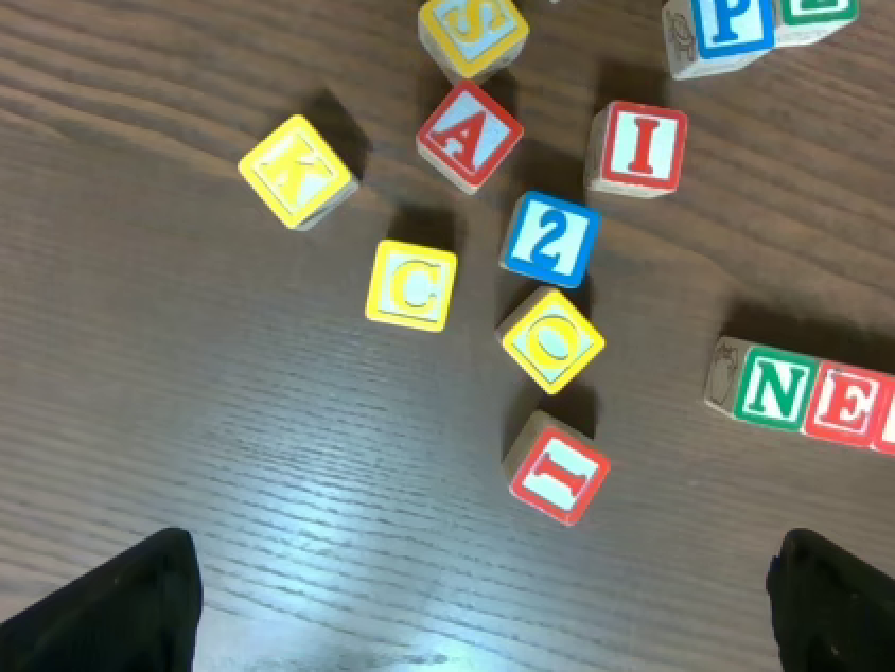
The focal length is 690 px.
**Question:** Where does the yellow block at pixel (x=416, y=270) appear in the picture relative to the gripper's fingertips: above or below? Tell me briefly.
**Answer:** In the picture, the yellow block at pixel (x=416, y=270) is above the gripper's fingertips.

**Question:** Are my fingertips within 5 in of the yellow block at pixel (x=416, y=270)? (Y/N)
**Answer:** N

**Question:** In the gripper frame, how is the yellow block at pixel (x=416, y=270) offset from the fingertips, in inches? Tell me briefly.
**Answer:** It's 0.9 in left, 0.8 in down and 6.5 in forward.

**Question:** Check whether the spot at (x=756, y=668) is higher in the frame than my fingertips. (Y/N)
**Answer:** N.

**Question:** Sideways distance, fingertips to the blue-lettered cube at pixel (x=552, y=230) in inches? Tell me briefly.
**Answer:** For the blue-lettered cube at pixel (x=552, y=230): 1.1 in right.

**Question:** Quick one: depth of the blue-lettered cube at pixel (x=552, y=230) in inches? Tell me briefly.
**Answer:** The depth is 10.0 in.

